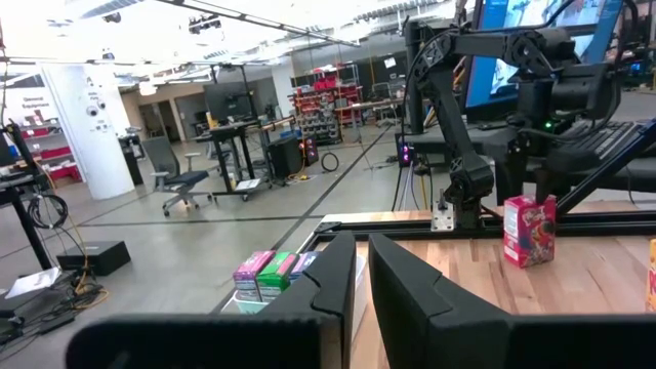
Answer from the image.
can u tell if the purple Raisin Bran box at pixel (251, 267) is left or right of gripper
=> Left.
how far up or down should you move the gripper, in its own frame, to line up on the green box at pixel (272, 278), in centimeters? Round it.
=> Down: 23 centimetres.
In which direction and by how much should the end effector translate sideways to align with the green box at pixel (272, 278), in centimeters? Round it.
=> Left: 10 centimetres.
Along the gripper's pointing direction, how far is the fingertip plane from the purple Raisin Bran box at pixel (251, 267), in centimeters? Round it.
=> 33 centimetres.
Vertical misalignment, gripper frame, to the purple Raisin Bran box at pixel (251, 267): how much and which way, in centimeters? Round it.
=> Down: 23 centimetres.
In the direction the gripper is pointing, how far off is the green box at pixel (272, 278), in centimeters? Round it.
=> 31 centimetres.
